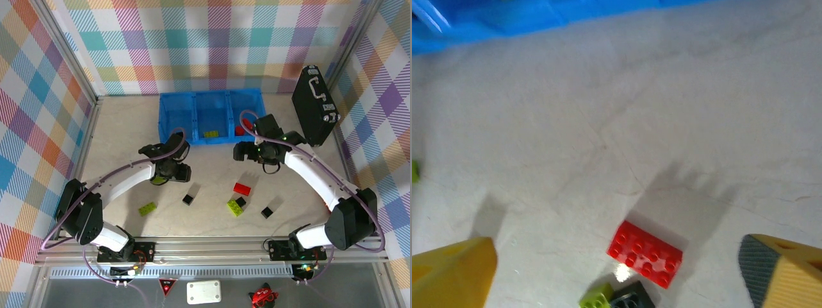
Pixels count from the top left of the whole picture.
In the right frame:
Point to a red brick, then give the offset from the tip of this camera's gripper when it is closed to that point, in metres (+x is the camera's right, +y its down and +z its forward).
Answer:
(646, 255), offset (0.027, 0.055, 0.132)

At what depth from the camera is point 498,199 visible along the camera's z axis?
0.296m

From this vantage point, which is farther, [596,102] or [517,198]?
[517,198]

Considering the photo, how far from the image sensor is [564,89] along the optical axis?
0.856ft

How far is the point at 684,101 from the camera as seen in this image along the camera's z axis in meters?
0.226

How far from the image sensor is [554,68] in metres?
0.263

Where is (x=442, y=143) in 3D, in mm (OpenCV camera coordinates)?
(-218, -14, 317)

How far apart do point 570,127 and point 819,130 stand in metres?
0.218

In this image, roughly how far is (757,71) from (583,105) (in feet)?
0.521

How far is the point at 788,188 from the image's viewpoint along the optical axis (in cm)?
20.6

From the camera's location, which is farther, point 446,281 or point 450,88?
point 450,88

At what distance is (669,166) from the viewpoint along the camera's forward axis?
23.4 cm

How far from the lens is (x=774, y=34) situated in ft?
0.662

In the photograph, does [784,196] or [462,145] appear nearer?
[784,196]

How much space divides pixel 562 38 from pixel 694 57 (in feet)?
0.437

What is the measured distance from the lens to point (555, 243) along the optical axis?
0.276 m

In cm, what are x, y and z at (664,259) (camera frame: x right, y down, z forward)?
(4.5, 9.2, 22.1)

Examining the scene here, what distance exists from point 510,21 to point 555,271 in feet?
0.848
